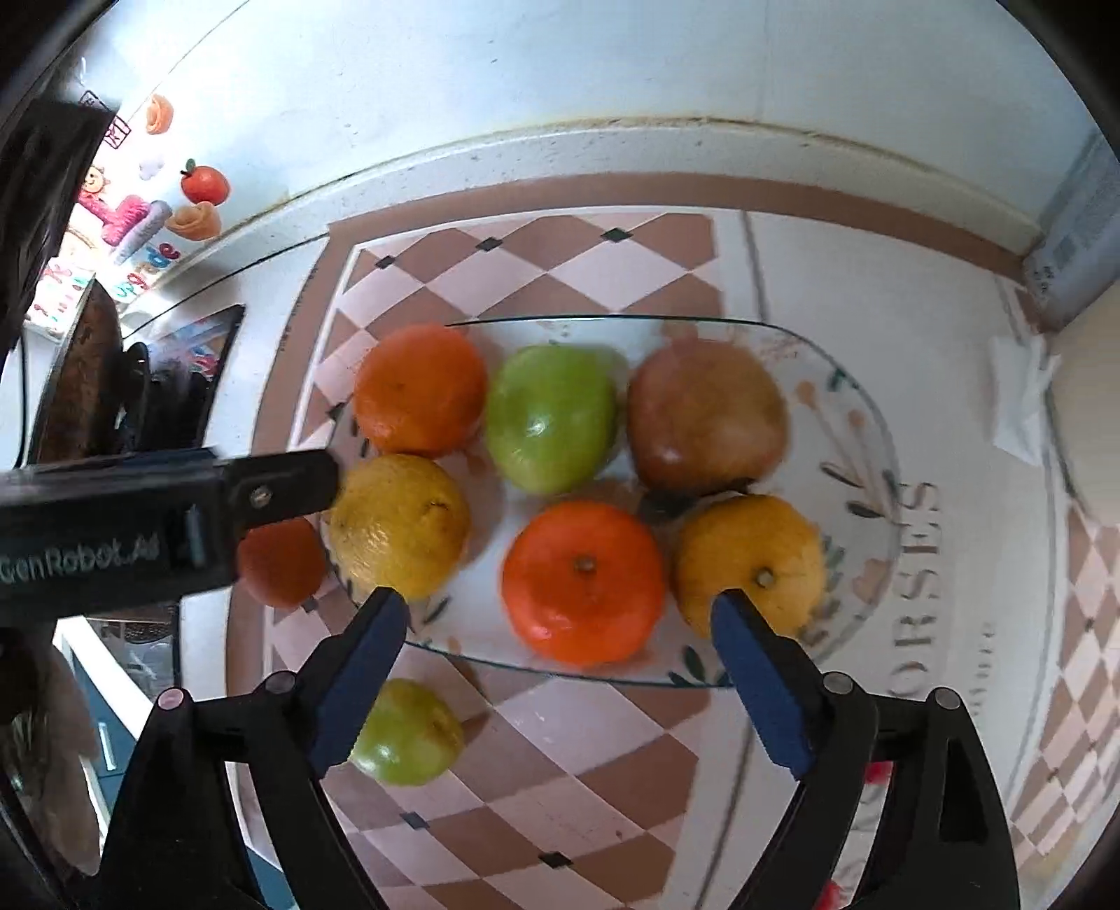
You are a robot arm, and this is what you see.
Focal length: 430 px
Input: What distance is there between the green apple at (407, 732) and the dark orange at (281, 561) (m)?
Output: 0.106m
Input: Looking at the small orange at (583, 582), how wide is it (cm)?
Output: 5.9cm
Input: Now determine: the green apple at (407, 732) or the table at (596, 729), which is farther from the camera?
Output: the table
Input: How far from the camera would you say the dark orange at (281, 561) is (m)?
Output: 0.185m
